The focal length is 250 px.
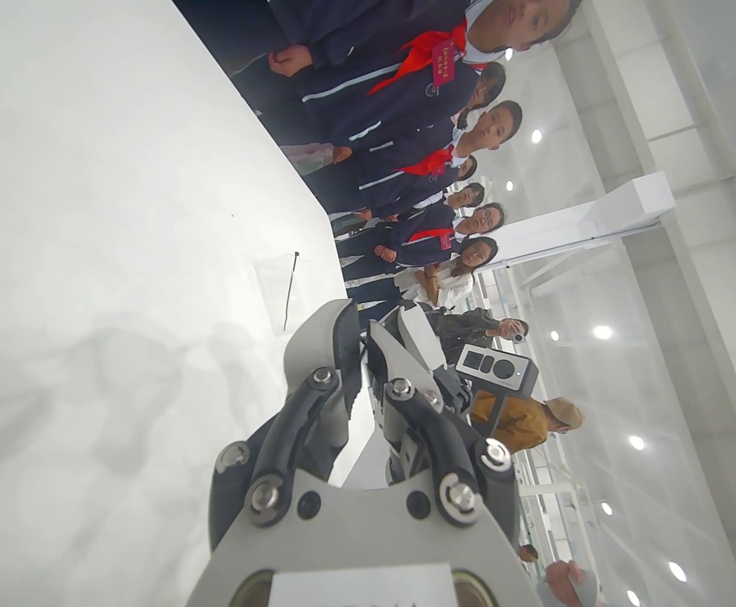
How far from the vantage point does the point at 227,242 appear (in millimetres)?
273

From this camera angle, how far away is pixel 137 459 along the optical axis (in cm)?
14.8

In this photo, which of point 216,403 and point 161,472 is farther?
point 216,403

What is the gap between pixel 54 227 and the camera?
0.131 m

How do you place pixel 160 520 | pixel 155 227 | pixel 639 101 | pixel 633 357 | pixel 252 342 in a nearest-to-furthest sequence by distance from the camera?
1. pixel 160 520
2. pixel 155 227
3. pixel 252 342
4. pixel 639 101
5. pixel 633 357

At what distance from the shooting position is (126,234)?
16.7 centimetres

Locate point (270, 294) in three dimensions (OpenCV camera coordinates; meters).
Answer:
(-0.113, -0.012, 0.337)

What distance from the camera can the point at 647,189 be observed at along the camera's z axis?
1820 mm

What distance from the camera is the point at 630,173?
7.347ft

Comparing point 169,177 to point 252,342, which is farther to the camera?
point 252,342

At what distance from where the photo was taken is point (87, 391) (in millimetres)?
131

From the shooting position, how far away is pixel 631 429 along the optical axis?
2.723 m

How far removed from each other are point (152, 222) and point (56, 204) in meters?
0.056

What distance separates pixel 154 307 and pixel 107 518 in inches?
4.60

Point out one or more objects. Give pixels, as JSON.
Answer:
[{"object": "clear sheet", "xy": [266, 289]}]

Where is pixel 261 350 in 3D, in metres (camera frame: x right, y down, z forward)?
(-0.108, 0.055, 0.294)

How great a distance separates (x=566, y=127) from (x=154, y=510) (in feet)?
12.792

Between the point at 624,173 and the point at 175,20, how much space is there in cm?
338.8
